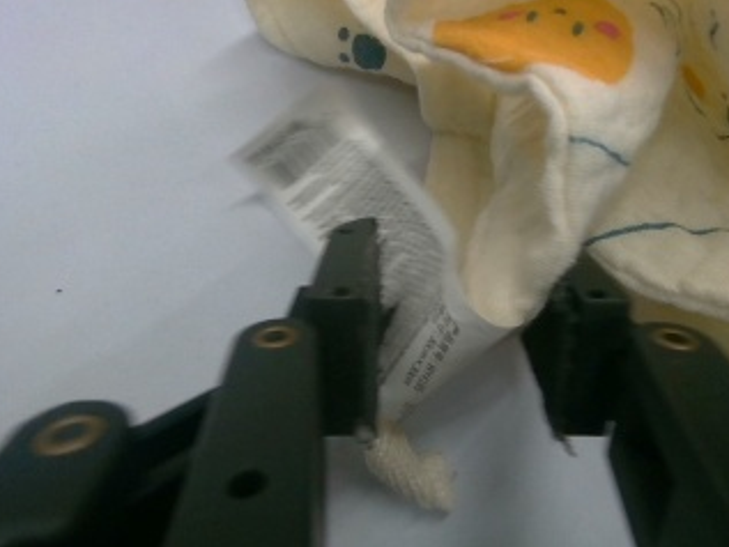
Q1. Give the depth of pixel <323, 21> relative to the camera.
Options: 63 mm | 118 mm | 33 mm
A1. 118 mm

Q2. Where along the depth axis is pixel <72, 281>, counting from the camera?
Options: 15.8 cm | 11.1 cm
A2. 11.1 cm

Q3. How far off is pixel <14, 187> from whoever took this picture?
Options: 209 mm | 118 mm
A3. 118 mm

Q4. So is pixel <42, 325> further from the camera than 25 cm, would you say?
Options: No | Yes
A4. No

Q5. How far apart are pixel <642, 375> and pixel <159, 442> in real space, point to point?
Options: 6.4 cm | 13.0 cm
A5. 6.4 cm

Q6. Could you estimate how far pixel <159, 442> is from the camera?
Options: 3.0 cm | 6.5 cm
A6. 6.5 cm

